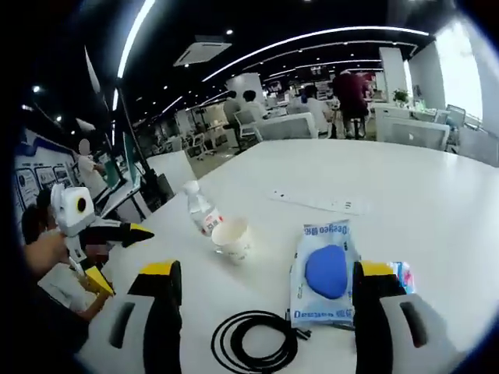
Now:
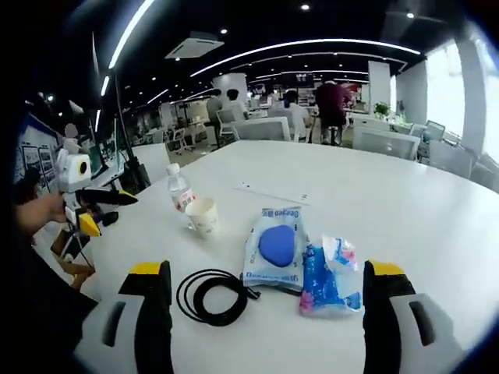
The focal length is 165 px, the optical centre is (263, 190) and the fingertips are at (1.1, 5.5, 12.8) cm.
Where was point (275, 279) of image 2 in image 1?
[329, 317]
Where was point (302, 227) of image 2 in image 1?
[353, 245]
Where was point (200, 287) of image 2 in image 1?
[238, 329]
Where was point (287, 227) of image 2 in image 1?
[335, 247]
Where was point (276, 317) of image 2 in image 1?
[332, 358]
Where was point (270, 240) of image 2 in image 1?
[318, 266]
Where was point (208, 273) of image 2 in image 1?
[248, 315]
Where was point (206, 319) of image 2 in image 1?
[249, 367]
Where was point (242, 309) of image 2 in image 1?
[293, 354]
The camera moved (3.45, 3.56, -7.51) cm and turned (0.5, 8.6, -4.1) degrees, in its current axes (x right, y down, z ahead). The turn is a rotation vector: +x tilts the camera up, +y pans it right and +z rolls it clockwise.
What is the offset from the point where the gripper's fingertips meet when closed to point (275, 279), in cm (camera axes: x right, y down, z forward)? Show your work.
In image 1: (329, 317)
Lens distortion: too large to triangulate
Depth ≈ 25.7 cm
Right of the camera ≈ 2.1 cm
Down from the camera ≈ 15.6 cm
From the fingertips = (right, down, depth) − fingertips = (2.1, 15.6, 25.7) − (1.1, 5.5, 12.8) = (1.0, 10.1, 12.9) cm
Between the fingers? no
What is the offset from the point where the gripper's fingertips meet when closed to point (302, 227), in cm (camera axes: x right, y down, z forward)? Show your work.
In image 1: (353, 245)
Lens distortion: too large to triangulate
Depth ≈ 37.7 cm
Right of the camera ≈ 9.1 cm
Down from the camera ≈ 8.8 cm
From the fingertips = (right, down, depth) − fingertips = (9.1, 8.8, 37.7) − (1.1, 5.5, 12.8) = (8.0, 3.3, 24.9) cm
Between the fingers? no
